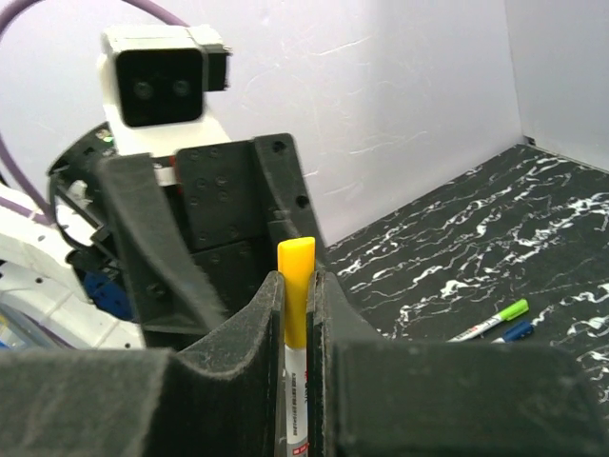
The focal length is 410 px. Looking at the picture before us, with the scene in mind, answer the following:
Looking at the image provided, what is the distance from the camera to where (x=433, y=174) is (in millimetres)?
848

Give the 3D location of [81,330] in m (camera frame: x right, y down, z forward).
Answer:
(-0.246, 0.113, 0.463)

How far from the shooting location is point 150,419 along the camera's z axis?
0.120ft

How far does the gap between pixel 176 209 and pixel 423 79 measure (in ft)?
2.26

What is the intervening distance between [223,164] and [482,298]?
1.564 feet

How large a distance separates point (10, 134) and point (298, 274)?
26.76 inches

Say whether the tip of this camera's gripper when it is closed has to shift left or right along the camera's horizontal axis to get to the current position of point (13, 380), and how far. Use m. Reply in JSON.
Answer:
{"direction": "left", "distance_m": 0.022}

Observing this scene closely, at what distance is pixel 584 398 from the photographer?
31 mm

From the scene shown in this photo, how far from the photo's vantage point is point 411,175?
845 mm

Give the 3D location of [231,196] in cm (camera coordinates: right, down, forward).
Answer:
(-3.6, -1.6, 21.1)

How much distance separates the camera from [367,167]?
2.665ft

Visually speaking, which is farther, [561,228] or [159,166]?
[561,228]

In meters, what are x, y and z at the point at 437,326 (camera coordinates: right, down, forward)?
(0.183, 0.135, 0.559)

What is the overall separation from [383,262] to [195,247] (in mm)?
548

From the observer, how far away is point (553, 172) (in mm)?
726

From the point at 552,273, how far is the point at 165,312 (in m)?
0.55

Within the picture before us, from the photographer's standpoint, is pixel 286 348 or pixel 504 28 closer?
pixel 286 348

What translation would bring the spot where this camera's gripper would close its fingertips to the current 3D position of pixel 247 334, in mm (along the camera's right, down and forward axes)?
(-11, 4, -61)

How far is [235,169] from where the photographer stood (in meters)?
0.21

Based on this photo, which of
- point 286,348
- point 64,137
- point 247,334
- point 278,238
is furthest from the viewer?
point 64,137

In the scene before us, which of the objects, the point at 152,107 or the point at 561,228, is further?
the point at 561,228

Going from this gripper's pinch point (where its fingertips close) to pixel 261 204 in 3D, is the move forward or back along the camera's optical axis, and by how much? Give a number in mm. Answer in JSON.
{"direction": "forward", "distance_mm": 66}

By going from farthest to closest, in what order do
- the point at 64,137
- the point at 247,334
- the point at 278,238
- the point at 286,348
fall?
1. the point at 64,137
2. the point at 278,238
3. the point at 286,348
4. the point at 247,334

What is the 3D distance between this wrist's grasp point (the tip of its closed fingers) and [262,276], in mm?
71

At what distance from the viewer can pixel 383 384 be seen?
32mm

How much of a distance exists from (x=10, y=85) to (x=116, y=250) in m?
0.48

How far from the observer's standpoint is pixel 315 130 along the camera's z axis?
29.73 inches
